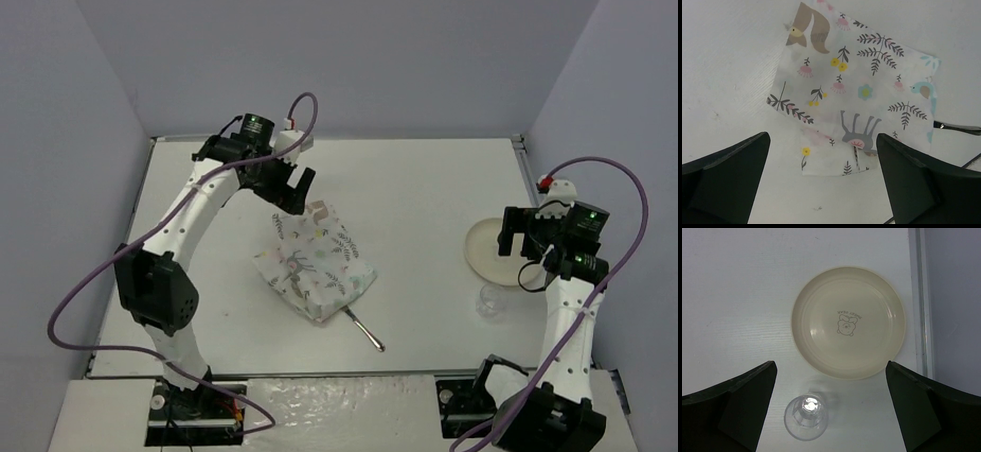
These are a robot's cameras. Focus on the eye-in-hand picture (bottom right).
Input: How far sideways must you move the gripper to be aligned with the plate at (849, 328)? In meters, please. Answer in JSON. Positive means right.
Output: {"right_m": 0.034}
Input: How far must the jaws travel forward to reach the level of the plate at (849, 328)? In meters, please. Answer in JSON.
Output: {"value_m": 0.153}
